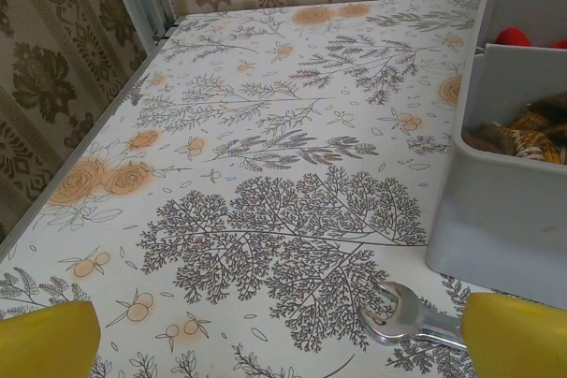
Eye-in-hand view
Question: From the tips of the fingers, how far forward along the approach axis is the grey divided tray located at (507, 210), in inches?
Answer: 1.4 inches

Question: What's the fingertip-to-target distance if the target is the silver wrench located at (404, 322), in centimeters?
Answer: 8.3 centimeters

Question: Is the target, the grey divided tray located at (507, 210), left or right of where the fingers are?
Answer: Right

